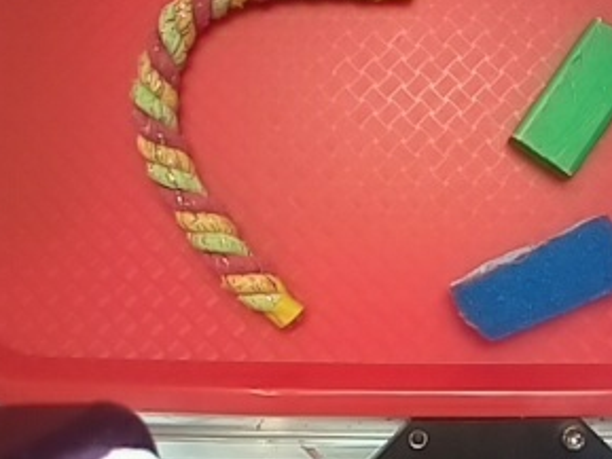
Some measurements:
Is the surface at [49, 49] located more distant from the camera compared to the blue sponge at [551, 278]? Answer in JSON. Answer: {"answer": true}
